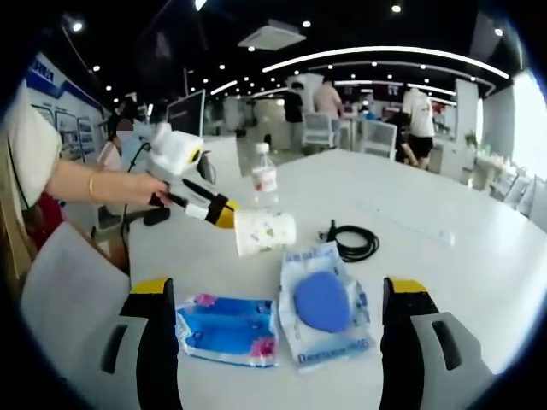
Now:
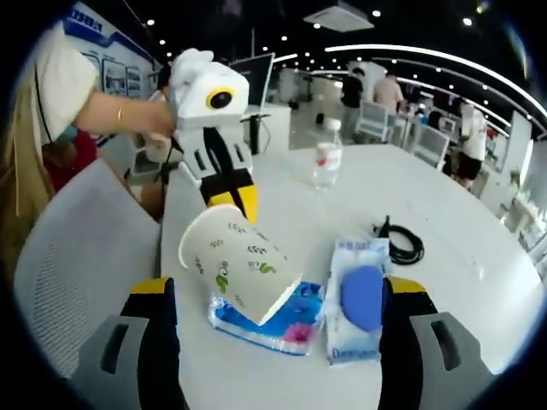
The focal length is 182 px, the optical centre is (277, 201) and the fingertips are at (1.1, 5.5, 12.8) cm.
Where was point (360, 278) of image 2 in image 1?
[312, 284]
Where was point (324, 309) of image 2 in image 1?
[279, 321]
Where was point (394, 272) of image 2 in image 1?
[347, 271]
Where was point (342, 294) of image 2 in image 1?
[296, 303]
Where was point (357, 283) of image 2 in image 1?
[310, 290]
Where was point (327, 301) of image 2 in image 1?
[282, 312]
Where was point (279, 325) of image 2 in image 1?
[245, 343]
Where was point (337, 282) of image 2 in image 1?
[289, 294]
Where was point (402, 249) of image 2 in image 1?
[353, 247]
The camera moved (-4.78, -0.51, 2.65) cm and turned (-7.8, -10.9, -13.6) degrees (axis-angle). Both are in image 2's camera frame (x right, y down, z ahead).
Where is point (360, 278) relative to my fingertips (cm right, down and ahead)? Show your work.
Same point in image 1: (312, 284)
Lens distortion: too large to triangulate
Estimated depth ≈ 23.0 cm
Right of the camera ≈ 12.2 cm
Down from the camera ≈ 11.2 cm
From the fingertips = (right, down, depth) - fingertips = (12.2, 11.2, 23.0) - (1.1, 5.5, 12.8) = (11.1, 5.7, 10.2) cm
Would the fingertips close on that exact spot? no
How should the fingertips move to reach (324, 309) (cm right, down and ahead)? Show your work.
Same point in image 1: (279, 321)
Lens distortion: too large to triangulate
Estimated depth ≈ 19.1 cm
Right of the camera ≈ 5.8 cm
Down from the camera ≈ 13.4 cm
From the fingertips = (right, down, depth) - fingertips = (5.8, 13.4, 19.1) - (1.1, 5.5, 12.8) = (4.7, 7.9, 6.3) cm
Would the fingertips close on that exact spot? no
